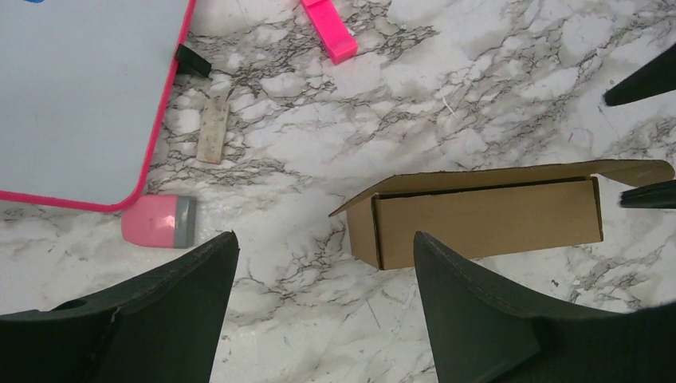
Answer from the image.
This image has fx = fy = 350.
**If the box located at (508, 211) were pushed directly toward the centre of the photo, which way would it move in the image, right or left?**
Left

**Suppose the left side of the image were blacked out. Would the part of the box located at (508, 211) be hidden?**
No

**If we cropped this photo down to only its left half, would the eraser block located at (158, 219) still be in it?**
Yes

